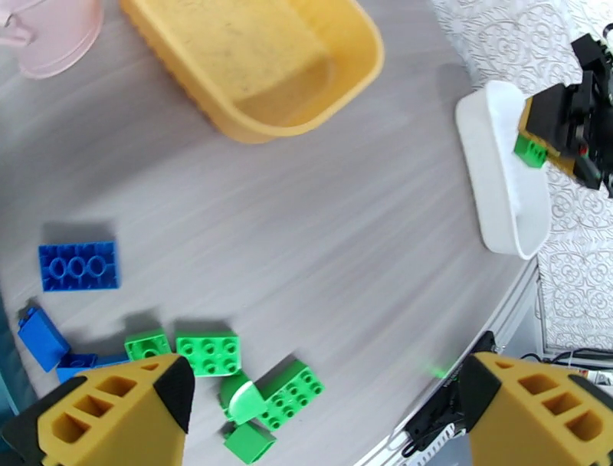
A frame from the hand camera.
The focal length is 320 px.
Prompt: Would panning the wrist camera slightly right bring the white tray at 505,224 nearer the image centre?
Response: yes

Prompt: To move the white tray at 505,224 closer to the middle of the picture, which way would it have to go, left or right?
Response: left

